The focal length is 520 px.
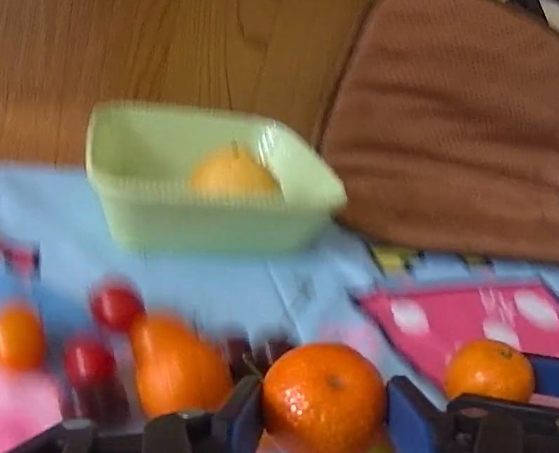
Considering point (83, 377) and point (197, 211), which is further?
point (197, 211)

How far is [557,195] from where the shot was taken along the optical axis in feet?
2.02

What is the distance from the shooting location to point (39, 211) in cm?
33.9

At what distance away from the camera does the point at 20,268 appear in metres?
0.28

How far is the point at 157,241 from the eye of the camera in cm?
32.2

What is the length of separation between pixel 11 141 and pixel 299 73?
0.27 metres

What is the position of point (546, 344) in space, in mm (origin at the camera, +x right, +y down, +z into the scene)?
(192, 84, 337)

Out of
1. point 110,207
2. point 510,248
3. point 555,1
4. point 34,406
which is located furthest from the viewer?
point 555,1

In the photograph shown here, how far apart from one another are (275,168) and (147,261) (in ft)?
0.57

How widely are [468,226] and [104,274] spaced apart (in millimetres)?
330

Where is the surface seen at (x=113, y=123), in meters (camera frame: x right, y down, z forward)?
(-0.138, -0.086, 0.413)

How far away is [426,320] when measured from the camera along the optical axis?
33.2 centimetres

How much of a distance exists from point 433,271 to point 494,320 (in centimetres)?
6.5

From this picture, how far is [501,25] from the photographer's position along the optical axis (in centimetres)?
47.6

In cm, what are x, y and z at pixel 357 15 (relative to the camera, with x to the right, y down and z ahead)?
(6.8, -19.8, 45.5)

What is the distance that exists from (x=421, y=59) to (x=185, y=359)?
15.46 inches

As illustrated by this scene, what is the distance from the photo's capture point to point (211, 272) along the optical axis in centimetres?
32.5

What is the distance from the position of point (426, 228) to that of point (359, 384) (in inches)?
12.87

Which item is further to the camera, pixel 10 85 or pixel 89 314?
pixel 10 85

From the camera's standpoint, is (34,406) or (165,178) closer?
(34,406)

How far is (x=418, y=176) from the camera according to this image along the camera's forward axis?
21.06 inches

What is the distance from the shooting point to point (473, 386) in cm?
19.0

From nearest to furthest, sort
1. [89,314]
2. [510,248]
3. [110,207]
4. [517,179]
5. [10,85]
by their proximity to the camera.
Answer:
[89,314], [110,207], [10,85], [510,248], [517,179]
